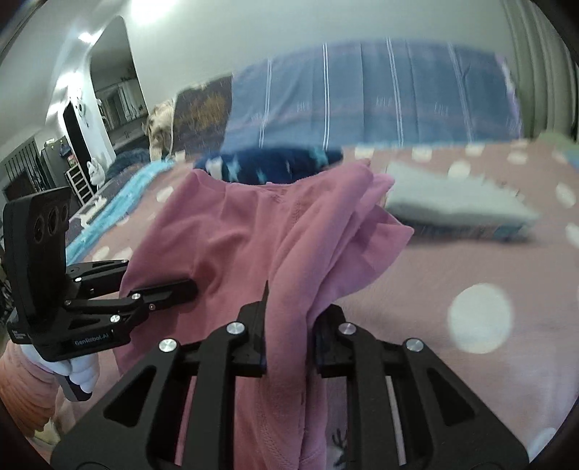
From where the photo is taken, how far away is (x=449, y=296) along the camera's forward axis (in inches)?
6.47

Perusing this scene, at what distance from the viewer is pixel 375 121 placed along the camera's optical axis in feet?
2.49

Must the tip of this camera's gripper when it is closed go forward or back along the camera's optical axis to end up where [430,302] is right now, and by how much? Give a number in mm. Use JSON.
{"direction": "forward", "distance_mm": 41}

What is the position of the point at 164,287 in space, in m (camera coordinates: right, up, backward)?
(-0.090, -0.042, -0.137)

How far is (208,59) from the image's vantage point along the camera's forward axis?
106.6cm

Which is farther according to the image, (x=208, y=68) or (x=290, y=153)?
(x=208, y=68)

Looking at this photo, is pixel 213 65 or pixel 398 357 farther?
pixel 213 65

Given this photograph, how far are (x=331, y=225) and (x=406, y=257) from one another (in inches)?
6.78

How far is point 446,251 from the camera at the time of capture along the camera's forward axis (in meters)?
0.20

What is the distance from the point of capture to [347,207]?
4.01 inches

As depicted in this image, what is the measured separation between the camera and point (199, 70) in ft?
3.69

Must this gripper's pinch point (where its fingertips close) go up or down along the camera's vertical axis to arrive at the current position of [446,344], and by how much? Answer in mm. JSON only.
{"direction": "down", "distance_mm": 61}

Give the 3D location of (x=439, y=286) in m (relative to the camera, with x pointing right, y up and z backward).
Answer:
(0.147, -0.057, -0.178)

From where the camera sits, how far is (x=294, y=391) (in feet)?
0.24

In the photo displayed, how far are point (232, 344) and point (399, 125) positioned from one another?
2.993 ft

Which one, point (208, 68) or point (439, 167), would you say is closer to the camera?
point (439, 167)

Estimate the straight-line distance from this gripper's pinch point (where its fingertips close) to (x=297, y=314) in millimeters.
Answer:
47

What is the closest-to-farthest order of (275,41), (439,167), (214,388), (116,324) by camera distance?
(214,388) < (116,324) < (439,167) < (275,41)

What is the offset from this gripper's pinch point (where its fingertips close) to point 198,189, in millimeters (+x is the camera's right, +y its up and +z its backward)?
(-78, 70, -46)

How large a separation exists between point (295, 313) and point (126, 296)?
125 mm

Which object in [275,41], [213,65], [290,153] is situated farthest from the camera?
[213,65]

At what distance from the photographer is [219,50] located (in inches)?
39.92

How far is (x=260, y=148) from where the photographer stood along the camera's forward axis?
41.1 cm

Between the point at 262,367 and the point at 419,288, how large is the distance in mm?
182

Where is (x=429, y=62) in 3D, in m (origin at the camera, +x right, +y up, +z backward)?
(0.613, 0.729, -0.616)

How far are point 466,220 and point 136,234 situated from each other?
25.39 inches

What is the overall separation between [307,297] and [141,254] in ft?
0.41
